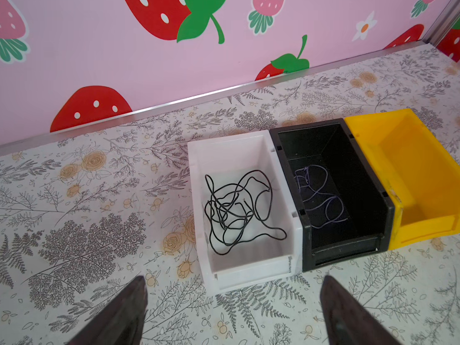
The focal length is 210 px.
Q: Q: lateral offset of the black bin at pixel (348, 252) from the end effector's fingertips. Use millimeters.
A: 142 millimeters to the right, approximately.
Q: Q: lateral offset of the white bin at pixel (252, 272) from the end effector's fingertips. Use millimeters.
A: 18 millimeters to the right, approximately.
Q: How far ahead along the tool axis is the black bin at pixel (348, 252) from the TCP? Use millimeters.
A: Close to 127 millimeters.
Q: How far must I push the gripper forward so the fingertips line up with the white bin at pixel (252, 272)? Use millimeters.
A: Roughly 103 millimeters ahead of the tips.
